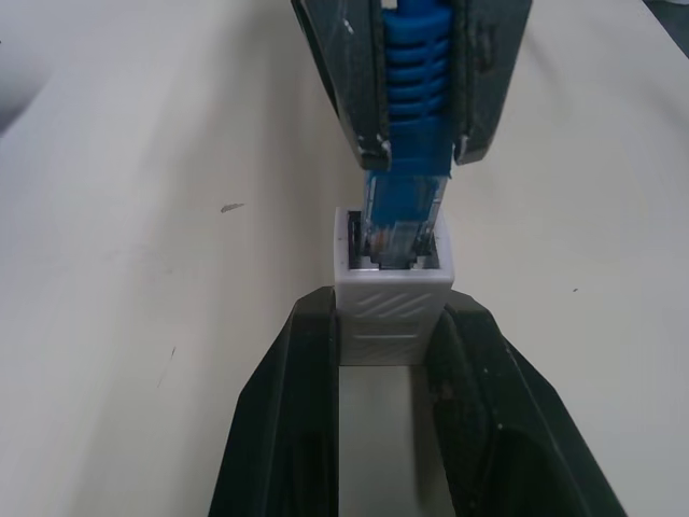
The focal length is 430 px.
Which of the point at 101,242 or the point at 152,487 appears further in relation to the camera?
the point at 101,242

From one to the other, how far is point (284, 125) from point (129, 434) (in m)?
0.108

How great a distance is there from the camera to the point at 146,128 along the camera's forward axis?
15.1 centimetres

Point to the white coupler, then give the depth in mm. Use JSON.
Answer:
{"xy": [390, 296], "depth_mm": 75}

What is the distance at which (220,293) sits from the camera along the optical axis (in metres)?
0.109

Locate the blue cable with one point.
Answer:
(409,117)

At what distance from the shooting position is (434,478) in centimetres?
8.1

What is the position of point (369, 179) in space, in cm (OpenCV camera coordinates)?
(0.4, -1.3, 6.6)

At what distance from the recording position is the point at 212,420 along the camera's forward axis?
90 millimetres

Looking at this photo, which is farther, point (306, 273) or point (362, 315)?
point (306, 273)

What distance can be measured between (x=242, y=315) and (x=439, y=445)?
0.054 m

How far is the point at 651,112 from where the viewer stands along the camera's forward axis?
15.3 centimetres

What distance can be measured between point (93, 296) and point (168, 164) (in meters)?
0.052

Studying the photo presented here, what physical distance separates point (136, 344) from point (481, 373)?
0.262ft

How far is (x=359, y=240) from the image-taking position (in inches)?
3.02

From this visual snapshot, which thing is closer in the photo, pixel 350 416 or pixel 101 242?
pixel 350 416

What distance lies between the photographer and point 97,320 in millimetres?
105

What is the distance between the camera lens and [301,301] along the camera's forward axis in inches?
3.28

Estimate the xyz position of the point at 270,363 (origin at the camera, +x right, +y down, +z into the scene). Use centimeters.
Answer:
(-1.2, 1.6, 6.7)
